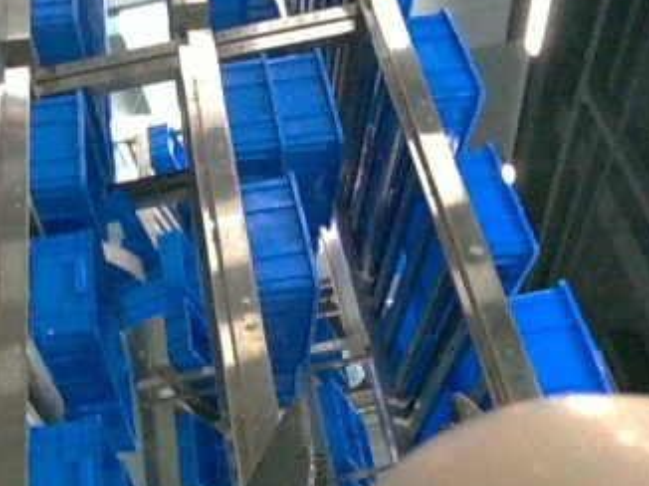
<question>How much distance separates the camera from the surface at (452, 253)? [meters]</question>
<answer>around 1.923 m</answer>
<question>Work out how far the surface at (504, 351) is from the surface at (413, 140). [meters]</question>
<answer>around 0.628 m</answer>
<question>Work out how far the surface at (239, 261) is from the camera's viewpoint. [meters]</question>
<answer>around 1.941 m</answer>
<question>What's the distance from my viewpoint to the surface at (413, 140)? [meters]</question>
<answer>around 2.107 m</answer>
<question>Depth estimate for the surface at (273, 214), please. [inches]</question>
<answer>around 80.3 in</answer>
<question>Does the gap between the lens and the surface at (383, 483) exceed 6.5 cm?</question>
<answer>yes</answer>
